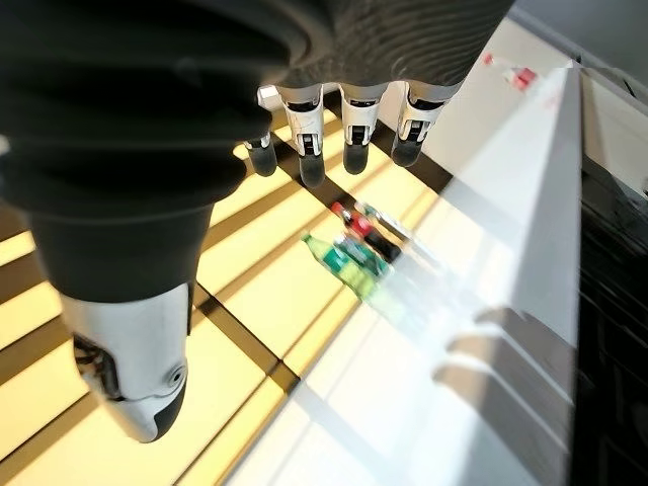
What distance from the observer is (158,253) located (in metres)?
0.07

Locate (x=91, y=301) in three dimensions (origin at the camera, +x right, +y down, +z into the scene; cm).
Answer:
(-4.9, 1.0, 7.2)

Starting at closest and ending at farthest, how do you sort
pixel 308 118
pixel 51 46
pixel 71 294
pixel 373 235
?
1. pixel 51 46
2. pixel 71 294
3. pixel 308 118
4. pixel 373 235

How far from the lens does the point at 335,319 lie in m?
0.82

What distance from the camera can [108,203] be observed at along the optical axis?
5.8 centimetres

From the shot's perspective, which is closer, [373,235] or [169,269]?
[169,269]

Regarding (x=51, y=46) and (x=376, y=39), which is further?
(x=376, y=39)

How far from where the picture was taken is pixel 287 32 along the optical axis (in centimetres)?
6.3

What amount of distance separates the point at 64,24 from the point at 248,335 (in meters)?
0.75

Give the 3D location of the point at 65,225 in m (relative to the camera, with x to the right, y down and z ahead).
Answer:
(-0.046, -0.006, 0.061)

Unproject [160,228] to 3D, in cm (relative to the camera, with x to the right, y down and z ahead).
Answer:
(-3.1, -0.6, 6.7)

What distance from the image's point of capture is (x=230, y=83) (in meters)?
0.06

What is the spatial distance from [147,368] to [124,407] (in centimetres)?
1.4

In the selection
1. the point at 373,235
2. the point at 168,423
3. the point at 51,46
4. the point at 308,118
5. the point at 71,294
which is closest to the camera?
the point at 51,46

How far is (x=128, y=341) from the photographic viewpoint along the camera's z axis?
79mm

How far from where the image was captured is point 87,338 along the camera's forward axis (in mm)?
77

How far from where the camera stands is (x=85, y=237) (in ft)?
0.21

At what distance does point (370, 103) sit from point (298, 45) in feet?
0.29

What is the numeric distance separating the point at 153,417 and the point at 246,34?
0.322 feet

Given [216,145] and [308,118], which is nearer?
[216,145]

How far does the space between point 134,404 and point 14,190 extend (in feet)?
0.20

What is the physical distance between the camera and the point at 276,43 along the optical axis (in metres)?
0.06
